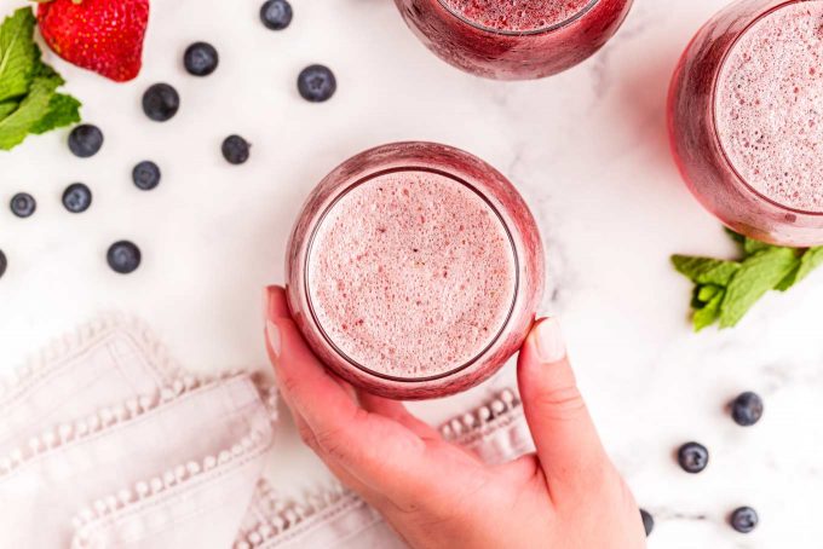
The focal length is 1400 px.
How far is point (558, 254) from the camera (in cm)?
55.3
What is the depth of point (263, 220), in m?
0.555
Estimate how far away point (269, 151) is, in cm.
55.3
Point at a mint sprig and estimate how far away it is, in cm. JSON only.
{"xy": [742, 278], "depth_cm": 54.6}
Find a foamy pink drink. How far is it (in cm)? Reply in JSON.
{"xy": [414, 271], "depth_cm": 46.2}
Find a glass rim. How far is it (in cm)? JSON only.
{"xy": [329, 337], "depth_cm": 46.3}
